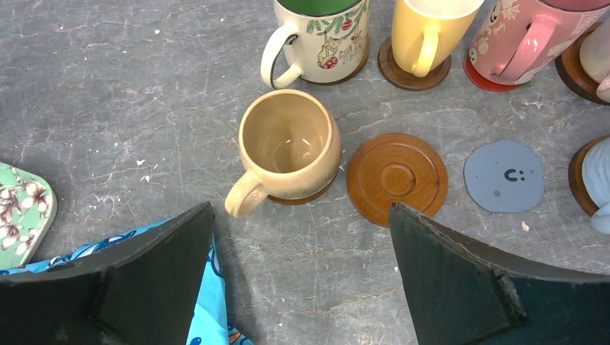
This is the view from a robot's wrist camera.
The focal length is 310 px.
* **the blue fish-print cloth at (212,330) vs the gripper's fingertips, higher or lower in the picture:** lower
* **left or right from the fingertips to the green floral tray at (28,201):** left
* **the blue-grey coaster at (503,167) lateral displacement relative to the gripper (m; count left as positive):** -0.224
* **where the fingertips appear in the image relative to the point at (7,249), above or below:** above
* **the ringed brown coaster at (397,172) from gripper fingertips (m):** 0.228
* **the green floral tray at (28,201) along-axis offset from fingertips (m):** 0.134
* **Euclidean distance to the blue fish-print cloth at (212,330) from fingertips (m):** 0.198
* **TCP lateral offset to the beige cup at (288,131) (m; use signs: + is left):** +0.015
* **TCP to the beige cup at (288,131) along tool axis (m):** 0.177
